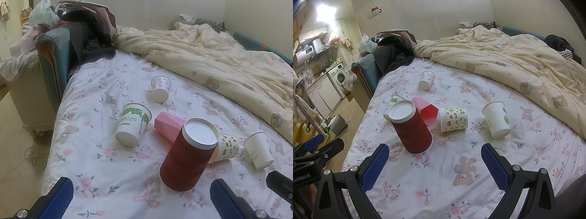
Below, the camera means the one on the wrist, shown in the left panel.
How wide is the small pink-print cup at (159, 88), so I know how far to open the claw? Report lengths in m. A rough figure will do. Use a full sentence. The small pink-print cup at (159, 88) is approximately 0.06 meters in width.
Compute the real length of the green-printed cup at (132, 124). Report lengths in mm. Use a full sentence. The true length of the green-printed cup at (132, 124), not its pixel size, is 101 millimeters.
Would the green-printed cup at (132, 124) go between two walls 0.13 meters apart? yes
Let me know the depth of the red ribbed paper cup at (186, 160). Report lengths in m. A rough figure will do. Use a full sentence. From the viewpoint of this photo, the red ribbed paper cup at (186, 160) is 0.24 meters away.
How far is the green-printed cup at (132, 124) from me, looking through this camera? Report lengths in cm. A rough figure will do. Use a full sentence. The range from the camera to the green-printed cup at (132, 124) is 33 centimeters.
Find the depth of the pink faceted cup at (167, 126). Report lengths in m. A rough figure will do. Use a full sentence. The pink faceted cup at (167, 126) appears at a camera distance of 0.36 meters.
